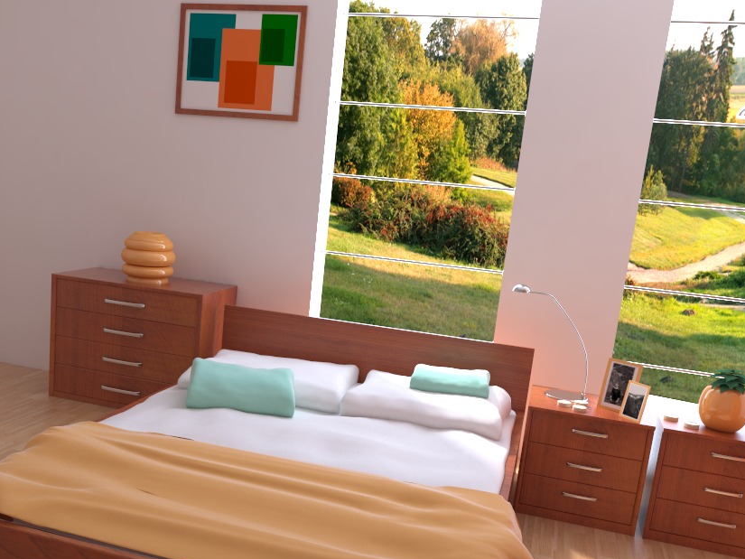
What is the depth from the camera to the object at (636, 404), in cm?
290.1
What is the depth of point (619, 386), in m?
2.990
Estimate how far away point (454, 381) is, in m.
3.230
